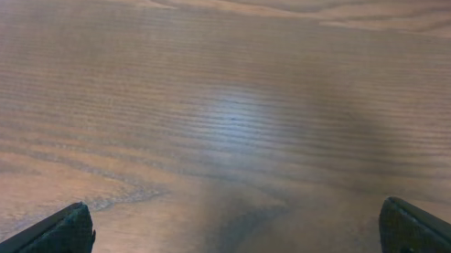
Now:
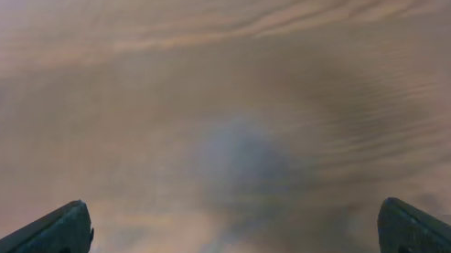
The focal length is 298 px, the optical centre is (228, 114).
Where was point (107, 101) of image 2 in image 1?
[149, 48]
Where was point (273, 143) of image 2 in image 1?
[321, 135]
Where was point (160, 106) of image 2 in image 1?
[205, 66]
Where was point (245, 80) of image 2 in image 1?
[302, 63]
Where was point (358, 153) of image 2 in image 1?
[417, 169]
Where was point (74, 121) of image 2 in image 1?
[109, 58]
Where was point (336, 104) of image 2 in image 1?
[399, 112]
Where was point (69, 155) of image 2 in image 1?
[94, 91]
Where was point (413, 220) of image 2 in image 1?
on the gripper
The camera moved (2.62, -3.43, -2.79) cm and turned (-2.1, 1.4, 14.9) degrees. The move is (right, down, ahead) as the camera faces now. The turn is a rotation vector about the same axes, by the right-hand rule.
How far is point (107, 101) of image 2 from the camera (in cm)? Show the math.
Match in image 1: (149, 48)
Lens distortion: small
Corrected for the turn = (149, 48) rotated by (2.1, -1.4, -14.9) degrees = (125, 60)
Parallax in y = 60 − 101 = -41 px
Pixels from centre = 60 − 114 = -54 px
Depth = (focal length × move down − pixels from centre × move ahead) ÷ parallax = (298 × (-3.43) − (-54) × (-2.79)) ÷ (-41) = (-1022.14 − 150.66) ÷ (-41) = -1172.8 ÷ (-41) = 28.6 cm
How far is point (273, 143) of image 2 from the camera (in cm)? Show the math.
Match in image 1: (321, 135)
Lens distortion: small
Corrected for the turn = (321, 135) rotated by (2.1, -1.4, -14.9) degrees = (314, 101)
Parallax in y = 101 − 143 = -42 px
Pixels from centre = 101 − 114 = -13 px
Depth = (focal length × move down − pixels from centre × move ahead) ÷ parallax = (298 × (-3.43) − (-13) × (-2.79)) ÷ (-42) = (-1022.14 − 36.27) ÷ (-42) = -1058.41 ÷ (-42) = 25.2 cm
